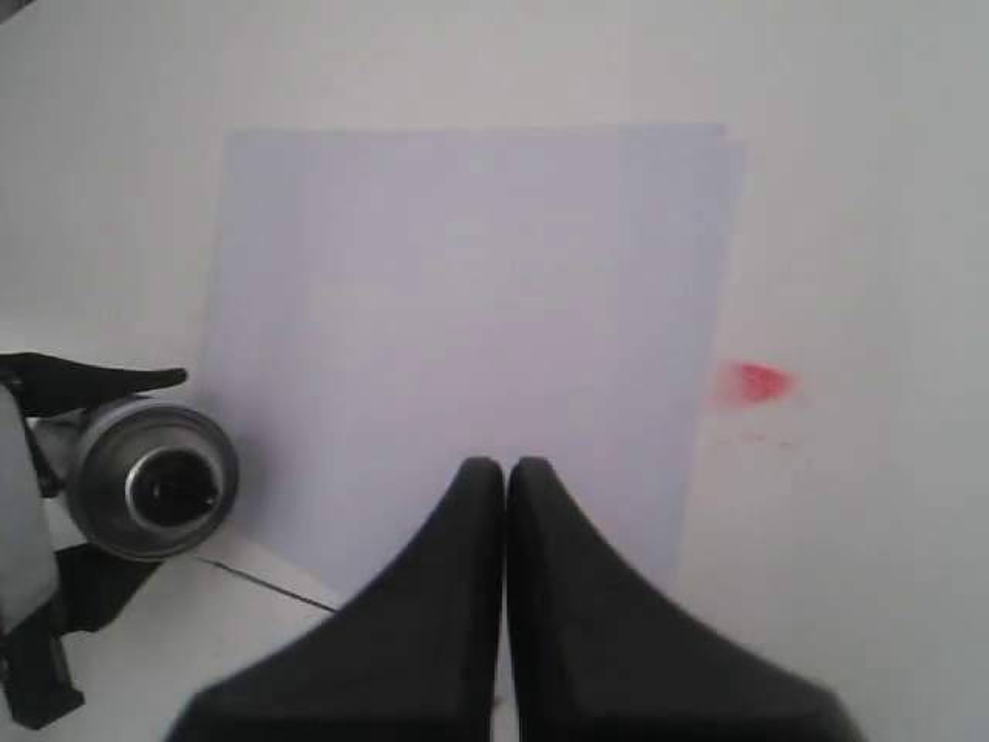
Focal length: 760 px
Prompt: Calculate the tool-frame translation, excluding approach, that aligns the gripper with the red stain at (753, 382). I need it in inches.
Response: 3.1 in right, 0.8 in down.

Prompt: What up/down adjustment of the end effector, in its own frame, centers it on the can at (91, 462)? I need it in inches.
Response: 2.9 in down.

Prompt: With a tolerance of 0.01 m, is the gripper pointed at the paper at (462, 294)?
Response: No.

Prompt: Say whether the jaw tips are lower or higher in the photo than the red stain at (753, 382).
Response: Lower.

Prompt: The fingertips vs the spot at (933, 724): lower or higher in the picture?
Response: Higher.

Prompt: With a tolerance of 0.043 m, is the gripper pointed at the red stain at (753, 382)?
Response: No.

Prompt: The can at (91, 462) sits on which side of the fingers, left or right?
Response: Left.

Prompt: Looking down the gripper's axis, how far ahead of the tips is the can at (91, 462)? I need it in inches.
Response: 6.2 in.

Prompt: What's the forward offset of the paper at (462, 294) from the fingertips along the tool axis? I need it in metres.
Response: 0.194 m.

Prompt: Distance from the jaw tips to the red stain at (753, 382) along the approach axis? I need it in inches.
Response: 4.4 in.

